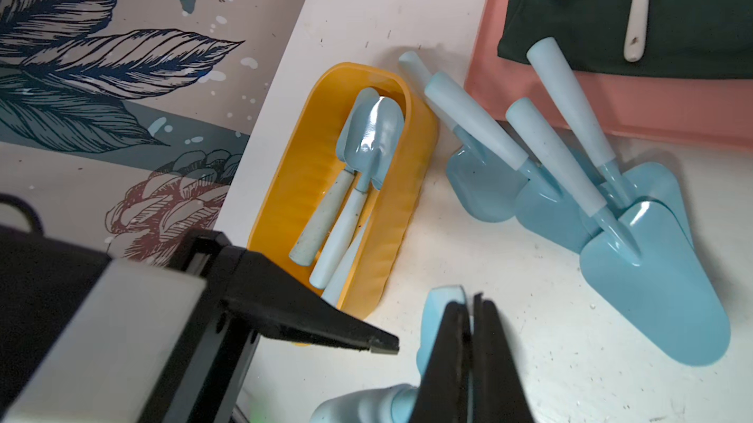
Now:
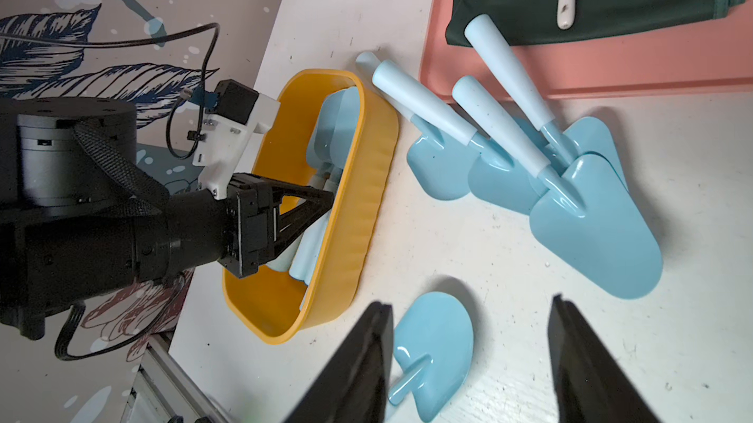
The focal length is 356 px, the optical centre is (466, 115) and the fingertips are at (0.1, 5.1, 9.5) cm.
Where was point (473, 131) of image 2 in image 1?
[525, 156]
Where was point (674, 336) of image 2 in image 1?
[728, 405]
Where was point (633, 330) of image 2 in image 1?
[683, 391]
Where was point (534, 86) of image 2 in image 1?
[596, 120]
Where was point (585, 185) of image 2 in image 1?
[642, 233]
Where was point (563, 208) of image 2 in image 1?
[617, 252]
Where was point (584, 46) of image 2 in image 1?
[653, 84]
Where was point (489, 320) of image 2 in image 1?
[523, 352]
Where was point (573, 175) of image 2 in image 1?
[632, 221]
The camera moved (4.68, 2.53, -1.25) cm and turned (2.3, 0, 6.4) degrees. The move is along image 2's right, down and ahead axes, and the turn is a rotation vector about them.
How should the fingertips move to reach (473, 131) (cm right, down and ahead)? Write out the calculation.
In image 1: (525, 156)
Lens distortion: small
Without the rotation = (525, 156) rotated by (-2.3, 0, -6.4) degrees = (530, 164)
Disparity in x = 530 - 473 = 57 px
Pixels from centre = 530 - 466 = 64 px
Depth = (focal length * move right - pixels from centre * move ahead) / disparity = (356 * 4.68 - 64 * (-1.25)) / 57 = (1666.08 - (-80)) / 57 = 1746.08 / 57 = 30.6 cm
Right of the camera = (x - centre x) * depth / focal length = (473 - 466) * 30.6 / 356 = 0.6 cm
Down from the camera = (y - centre y) * depth / focal length = (131 - 115) * 30.6 / 356 = 1.4 cm
Offset = (right, down, depth) - fingertips = (0.6, 1.4, 30.6) - (0.1, 5.1, 9.5) = (0.5, -3.7, 21.1) cm
Between the fingers? no
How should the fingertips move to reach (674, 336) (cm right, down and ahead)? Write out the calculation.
In image 1: (728, 405)
Lens distortion: small
Without the rotation = (728, 405) rotated by (-2.3, 0, -6.4) degrees = (769, 397)
Disparity in x = 769 - 674 = 95 px
Pixels from centre = 769 - 466 = 303 px
Depth = (focal length * move right - pixels from centre * move ahead) / disparity = (356 * 4.68 - 303 * (-1.25)) / 95 = (1666.08 - (-378.75)) / 95 = 2044.83 / 95 = 21.5 cm
Right of the camera ~ 12.5 cm
Down from the camera ~ 12.5 cm
Offset = (right, down, depth) - fingertips = (12.5, 12.5, 21.5) - (0.1, 5.1, 9.5) = (12.4, 7.4, 12.0) cm
Between the fingers? no
